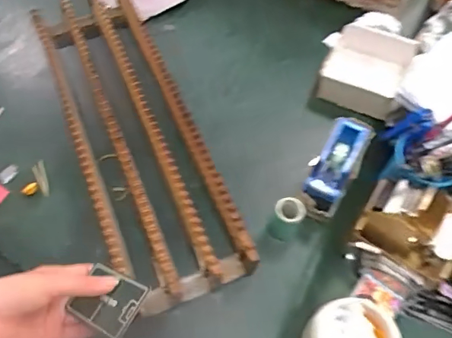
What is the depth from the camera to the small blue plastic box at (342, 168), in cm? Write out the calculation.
Edge pixels: (364, 122), (309, 214)
True span parallel to the image plane ≈ 15.4 cm
Span in pixels = √((364 − 309)² + (214 − 122)²) = 107 px
Focal length ≈ 460 px
Distance from the camera = focal length × true span ÷ span in pixels = 460 × 15.4 ÷ 107 = 66.2 cm
